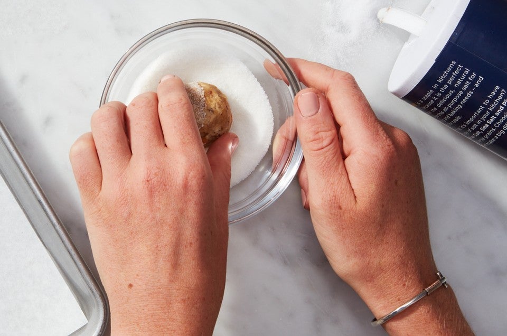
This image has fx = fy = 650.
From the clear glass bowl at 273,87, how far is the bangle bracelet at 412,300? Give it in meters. 0.154
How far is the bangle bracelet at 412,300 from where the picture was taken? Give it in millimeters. 388
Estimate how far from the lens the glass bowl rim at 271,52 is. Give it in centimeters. 38.6
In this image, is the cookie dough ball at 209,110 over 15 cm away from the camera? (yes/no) Yes.
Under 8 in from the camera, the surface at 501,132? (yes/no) No.
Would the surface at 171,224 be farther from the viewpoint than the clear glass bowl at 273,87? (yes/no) No.
